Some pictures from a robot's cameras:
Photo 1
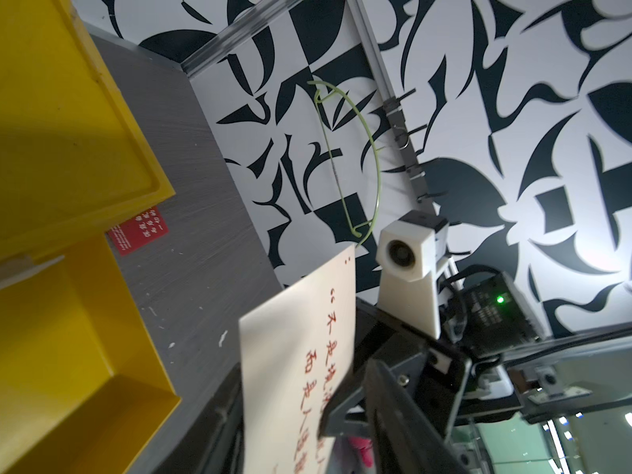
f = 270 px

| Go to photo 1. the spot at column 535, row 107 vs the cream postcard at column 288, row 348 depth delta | 50.7 cm |
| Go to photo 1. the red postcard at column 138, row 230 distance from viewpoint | 41.0 cm |
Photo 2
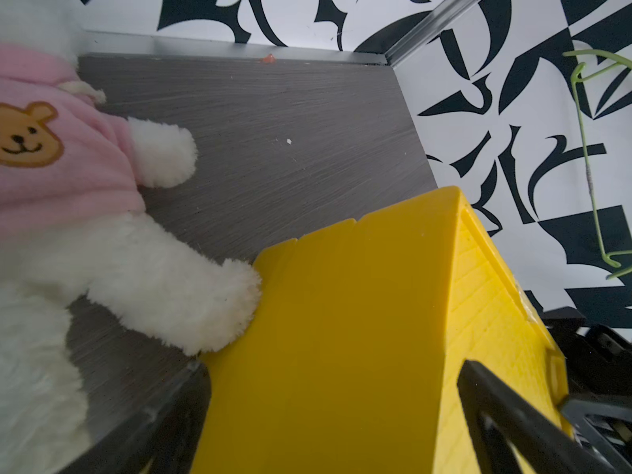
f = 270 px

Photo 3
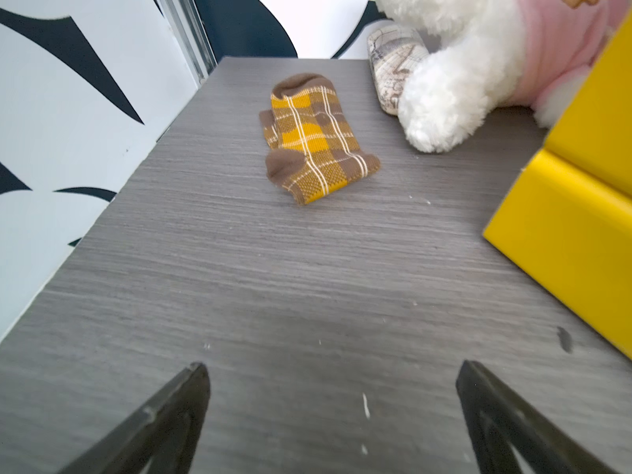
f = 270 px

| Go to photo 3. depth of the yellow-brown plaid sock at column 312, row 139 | 24.0 cm |
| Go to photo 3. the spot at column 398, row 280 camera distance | 17.8 cm |
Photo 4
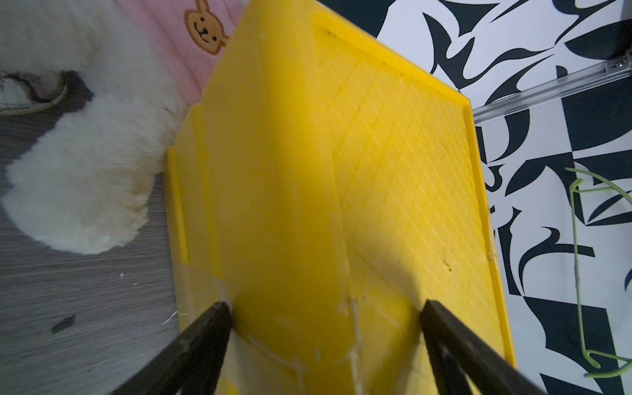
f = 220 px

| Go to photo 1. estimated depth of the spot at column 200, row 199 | 57.0 cm |
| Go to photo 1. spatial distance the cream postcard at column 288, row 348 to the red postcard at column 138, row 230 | 42.2 cm |
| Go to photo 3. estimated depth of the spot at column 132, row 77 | 34.2 cm |
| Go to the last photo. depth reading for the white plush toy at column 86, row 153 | 13.9 cm |
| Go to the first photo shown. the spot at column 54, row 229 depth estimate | 11.9 cm |
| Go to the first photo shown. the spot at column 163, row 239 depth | 45.0 cm |
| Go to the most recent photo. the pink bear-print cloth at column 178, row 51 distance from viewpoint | 16.9 cm |
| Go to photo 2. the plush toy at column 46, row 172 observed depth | 14.5 cm |
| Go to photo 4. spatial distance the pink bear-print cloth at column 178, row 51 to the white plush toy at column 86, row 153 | 9.2 cm |
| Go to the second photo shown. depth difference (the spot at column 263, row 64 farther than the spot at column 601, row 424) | 18.5 cm |
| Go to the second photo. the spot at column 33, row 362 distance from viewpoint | 13.9 cm |
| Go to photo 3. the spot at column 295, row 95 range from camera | 29.0 cm |
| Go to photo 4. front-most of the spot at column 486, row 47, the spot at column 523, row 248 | the spot at column 486, row 47 |
